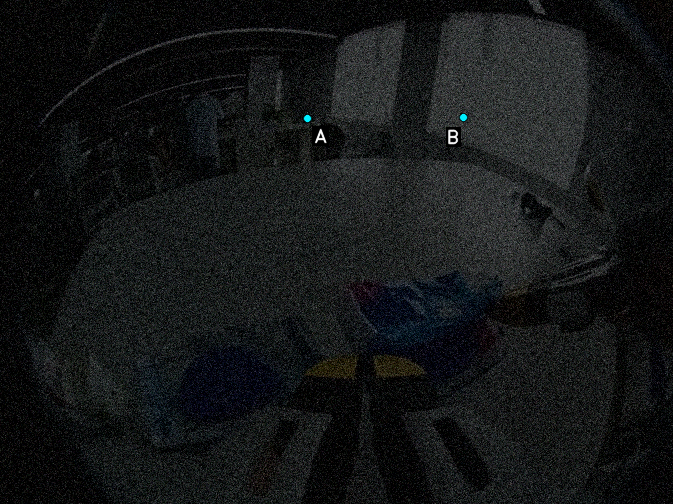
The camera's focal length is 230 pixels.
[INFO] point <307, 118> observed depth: 4602 millimeters
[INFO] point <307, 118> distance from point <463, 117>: 3821 millimeters
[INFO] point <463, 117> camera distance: 1842 millimeters
